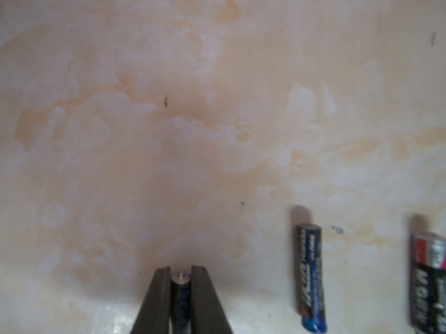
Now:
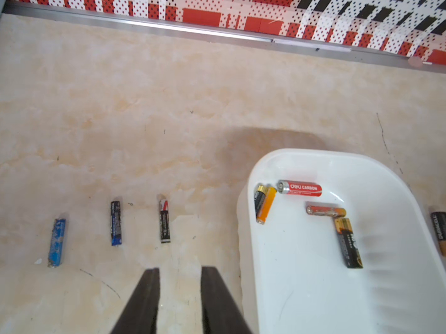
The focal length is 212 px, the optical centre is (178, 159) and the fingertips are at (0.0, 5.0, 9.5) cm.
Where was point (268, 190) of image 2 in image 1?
out of view
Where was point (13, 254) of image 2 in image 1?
[103, 305]
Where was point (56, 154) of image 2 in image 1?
[160, 91]
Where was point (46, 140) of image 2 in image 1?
[135, 53]
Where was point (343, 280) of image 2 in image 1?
out of view
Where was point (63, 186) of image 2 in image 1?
[185, 171]
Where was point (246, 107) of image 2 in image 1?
out of view
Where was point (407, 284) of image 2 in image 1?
out of view
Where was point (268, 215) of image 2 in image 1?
out of view
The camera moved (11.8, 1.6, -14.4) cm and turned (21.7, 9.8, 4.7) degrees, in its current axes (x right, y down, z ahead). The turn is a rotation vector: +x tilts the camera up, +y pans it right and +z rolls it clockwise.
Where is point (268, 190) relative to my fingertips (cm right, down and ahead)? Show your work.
Match in image 1: out of view, so can't triangulate
Depth by eye ≈ 25.2 cm
Right of the camera ≈ 10.6 cm
Down from the camera ≈ 3.5 cm
Offset = (right, down, depth) - fingertips = (10.6, 3.5, 25.2) - (0.0, 5.0, 9.5) = (10.6, -1.5, 15.7) cm
Between the fingers? no
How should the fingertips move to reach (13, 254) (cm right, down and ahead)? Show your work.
Match in image 1: (103, 305)
Lens distortion: small
With the camera's turn undone = (103, 305) rotated by (-21.7, -9.8, -4.7) degrees = (30, 521)
Disparity in y = 521 - 254 = 267 px
Pixels from centre = 521 - 159 = 362 px
Depth = (focal length · move down - pixels from centre · move ahead) / disparity = (212 · 1.6 - 362 · (-14.4)) / 267 = (339.2 - (-5212.8)) / 267 = 5552 / 267 = 20.8 cm
Right of the camera ≈ -16.3 cm
Down from the camera ≈ 8.8 cm
Offset = (right, down, depth) - fingertips = (-16.3, 8.8, 20.8) - (0.0, 5.0, 9.5) = (-16.3, 3.8, 11.3) cm
Between the fingers? no
